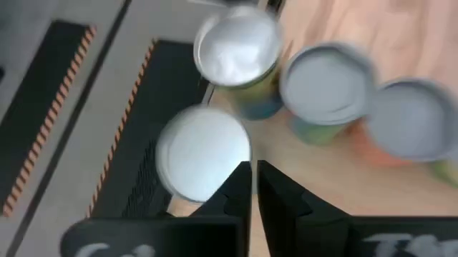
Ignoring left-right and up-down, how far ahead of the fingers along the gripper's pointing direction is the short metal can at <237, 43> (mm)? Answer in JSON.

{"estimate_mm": 74}

